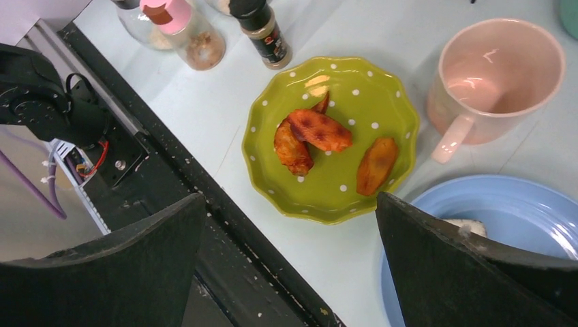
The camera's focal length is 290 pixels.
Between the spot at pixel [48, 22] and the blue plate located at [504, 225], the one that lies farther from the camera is the spot at pixel [48, 22].
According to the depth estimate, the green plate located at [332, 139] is 312 mm from the camera.
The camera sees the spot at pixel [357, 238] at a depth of 312 mm.
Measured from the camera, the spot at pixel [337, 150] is 316 mm away.
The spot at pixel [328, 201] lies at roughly 319 mm from the camera.
